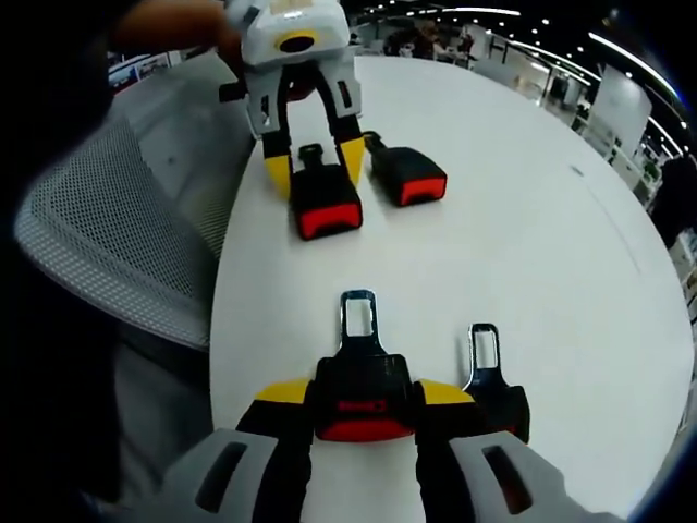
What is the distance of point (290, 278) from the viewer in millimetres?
165

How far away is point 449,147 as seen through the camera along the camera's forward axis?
270 mm

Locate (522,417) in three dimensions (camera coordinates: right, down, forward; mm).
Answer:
(91, 81, 81)

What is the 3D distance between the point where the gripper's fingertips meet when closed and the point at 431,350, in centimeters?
4.7

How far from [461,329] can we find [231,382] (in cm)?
15.9

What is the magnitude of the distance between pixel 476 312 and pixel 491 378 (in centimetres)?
5.2

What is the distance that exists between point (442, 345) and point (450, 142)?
11.36 inches

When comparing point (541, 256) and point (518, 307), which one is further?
point (541, 256)

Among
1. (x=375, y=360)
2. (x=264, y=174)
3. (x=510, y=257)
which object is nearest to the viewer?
(x=375, y=360)

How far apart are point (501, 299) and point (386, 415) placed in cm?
12.4

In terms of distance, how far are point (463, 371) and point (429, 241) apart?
10.4 cm

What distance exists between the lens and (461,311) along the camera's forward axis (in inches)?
5.84

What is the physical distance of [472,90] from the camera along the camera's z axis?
53.3cm

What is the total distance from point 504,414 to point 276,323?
0.153 metres

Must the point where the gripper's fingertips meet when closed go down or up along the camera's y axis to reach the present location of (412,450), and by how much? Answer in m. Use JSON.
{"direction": "down", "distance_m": 0.045}

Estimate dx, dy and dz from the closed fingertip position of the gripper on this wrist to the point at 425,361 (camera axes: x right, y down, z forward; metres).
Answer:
(0.040, -0.005, 0.006)

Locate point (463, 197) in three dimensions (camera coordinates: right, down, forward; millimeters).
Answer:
(111, -74, 211)

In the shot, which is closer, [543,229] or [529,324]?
[529,324]

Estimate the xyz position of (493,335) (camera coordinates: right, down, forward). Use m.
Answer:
(0.091, 0.043, 0.128)

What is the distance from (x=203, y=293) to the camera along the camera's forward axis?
169 millimetres

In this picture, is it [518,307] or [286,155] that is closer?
[518,307]

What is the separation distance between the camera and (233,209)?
20.9 centimetres

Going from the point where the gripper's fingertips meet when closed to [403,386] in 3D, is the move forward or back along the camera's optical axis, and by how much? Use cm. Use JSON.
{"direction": "back", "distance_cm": 2.4}

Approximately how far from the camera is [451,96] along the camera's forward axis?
0.447 meters

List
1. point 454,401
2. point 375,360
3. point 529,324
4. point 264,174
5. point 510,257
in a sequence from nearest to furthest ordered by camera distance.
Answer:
point 454,401 < point 375,360 < point 529,324 < point 510,257 < point 264,174

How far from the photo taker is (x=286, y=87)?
0.510 feet

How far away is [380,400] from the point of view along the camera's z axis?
96 millimetres
